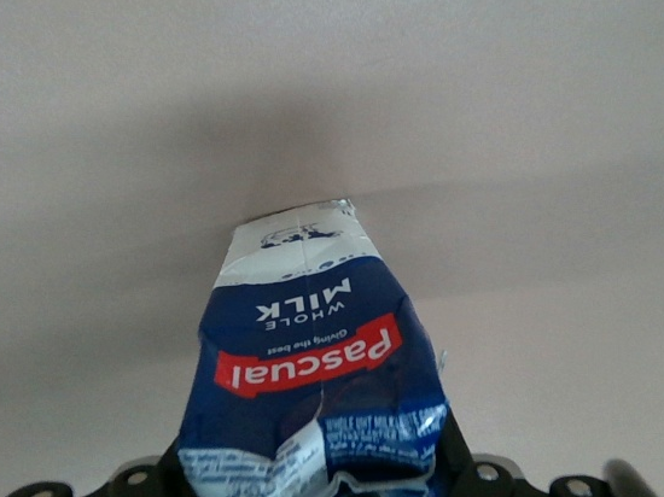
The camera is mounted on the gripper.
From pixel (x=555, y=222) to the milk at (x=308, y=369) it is 23 centimeters.
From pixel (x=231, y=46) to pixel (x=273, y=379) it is 19 centimeters.
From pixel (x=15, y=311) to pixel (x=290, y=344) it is 26 centimeters.
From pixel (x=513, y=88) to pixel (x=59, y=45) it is 24 centimeters.
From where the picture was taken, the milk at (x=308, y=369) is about 13 centimeters away.
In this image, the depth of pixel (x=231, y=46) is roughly 25 centimeters.
